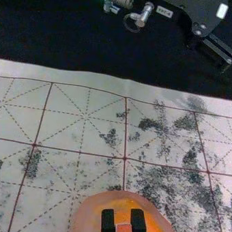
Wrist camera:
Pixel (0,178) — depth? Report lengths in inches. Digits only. 10
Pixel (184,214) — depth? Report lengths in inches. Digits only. 10
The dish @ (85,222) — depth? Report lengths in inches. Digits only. 9
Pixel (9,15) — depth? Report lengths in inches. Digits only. 18
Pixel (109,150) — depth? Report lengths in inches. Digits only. 12
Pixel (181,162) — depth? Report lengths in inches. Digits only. 12
